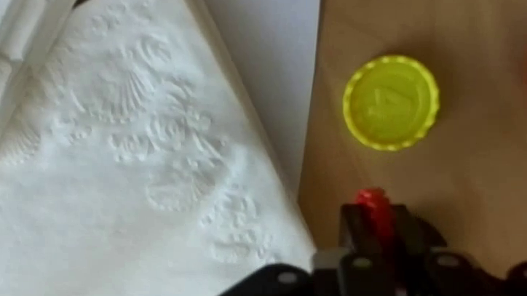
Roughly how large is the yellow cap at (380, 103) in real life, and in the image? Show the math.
True size ≈ 3.1 cm
Endpoints: (343, 103), (439, 103)
Size in the image = 439 - 343 = 96 px
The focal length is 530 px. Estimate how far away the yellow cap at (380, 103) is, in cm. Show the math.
Depth = focal length × true size / size in the image = 530 × 3.1 / 96 = 17.1 cm
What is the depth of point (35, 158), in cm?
16.8
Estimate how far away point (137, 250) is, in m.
0.18
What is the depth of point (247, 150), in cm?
17.0
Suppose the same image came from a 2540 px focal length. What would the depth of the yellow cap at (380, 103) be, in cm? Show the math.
Depth = focal length × true size / size in the image = 2540 × 3.1 / 96 = 82.0 cm
